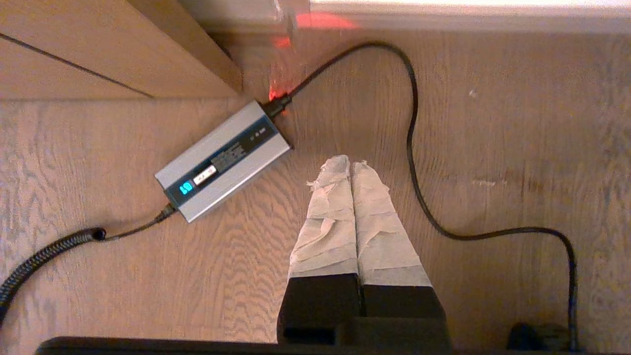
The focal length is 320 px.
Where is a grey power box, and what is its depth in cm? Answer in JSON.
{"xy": [207, 174], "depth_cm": 52.2}
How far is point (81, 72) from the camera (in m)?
0.403
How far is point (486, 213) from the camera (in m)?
0.562
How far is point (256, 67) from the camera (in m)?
0.566
